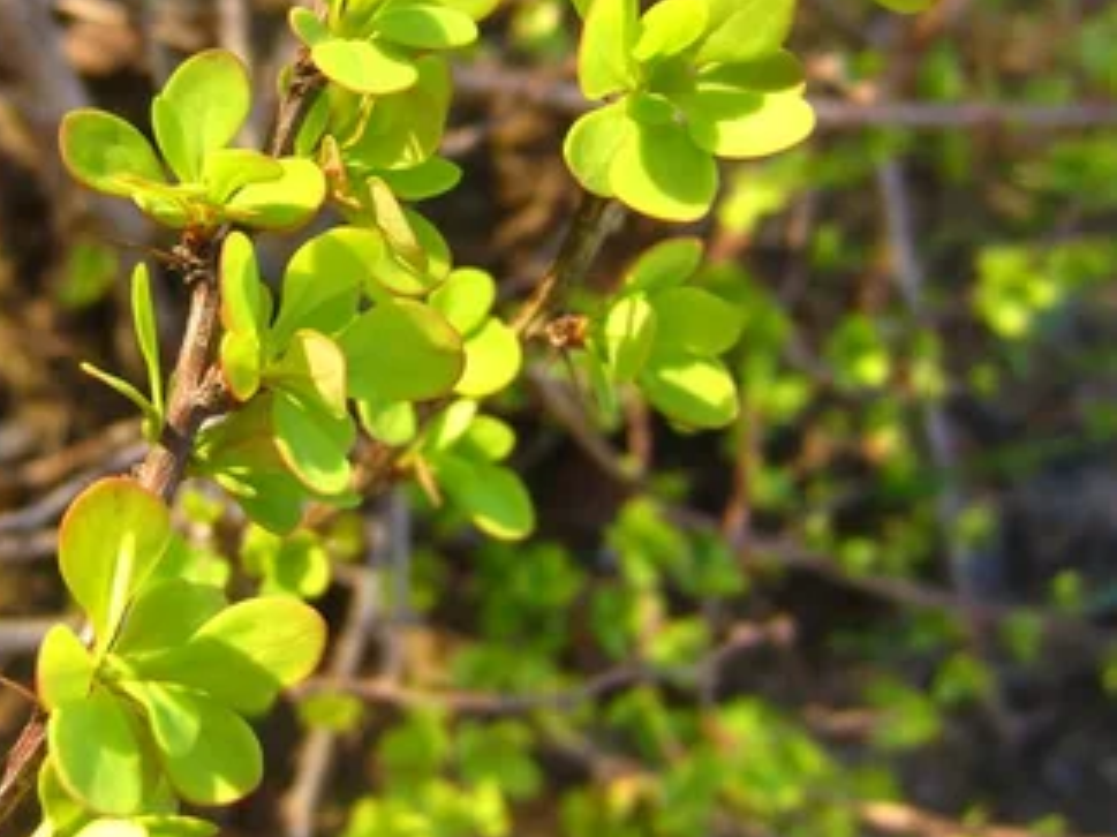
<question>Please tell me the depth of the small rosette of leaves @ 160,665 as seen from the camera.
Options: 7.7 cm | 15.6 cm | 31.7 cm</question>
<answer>15.6 cm</answer>
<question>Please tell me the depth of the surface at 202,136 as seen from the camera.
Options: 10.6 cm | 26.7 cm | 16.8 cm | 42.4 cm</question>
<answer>16.8 cm</answer>
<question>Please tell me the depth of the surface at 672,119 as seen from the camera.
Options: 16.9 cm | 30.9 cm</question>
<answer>16.9 cm</answer>
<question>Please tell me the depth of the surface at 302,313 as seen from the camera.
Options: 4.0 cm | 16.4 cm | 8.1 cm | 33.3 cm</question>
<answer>16.4 cm</answer>
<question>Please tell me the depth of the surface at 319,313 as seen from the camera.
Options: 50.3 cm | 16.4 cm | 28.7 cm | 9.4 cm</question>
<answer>16.4 cm</answer>
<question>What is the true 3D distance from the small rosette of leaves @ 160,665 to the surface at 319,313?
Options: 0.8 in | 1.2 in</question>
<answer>1.2 in</answer>
